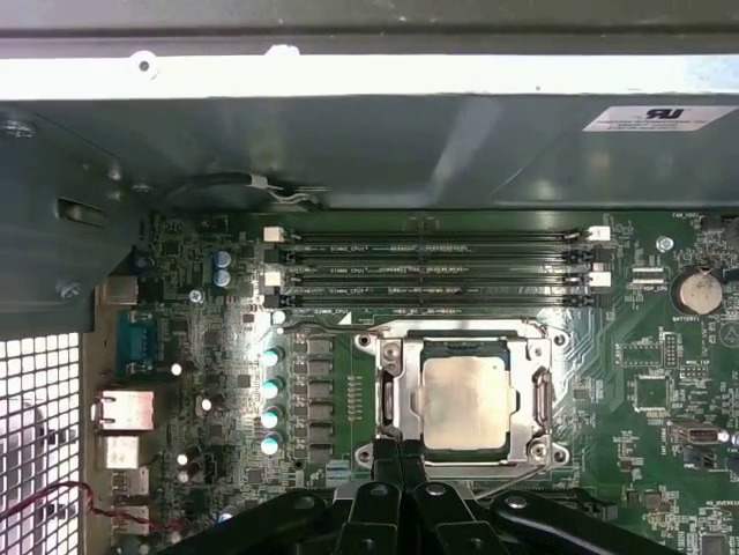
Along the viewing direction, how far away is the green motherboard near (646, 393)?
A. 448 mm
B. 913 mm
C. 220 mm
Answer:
C
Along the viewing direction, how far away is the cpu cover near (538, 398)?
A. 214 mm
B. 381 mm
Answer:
A
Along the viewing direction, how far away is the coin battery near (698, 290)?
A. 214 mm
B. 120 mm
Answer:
A
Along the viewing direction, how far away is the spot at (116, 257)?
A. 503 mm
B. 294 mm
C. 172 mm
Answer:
C
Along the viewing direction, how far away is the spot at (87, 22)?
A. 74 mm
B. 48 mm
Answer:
A
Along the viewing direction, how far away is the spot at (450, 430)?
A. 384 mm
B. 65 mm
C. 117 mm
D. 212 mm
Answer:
D
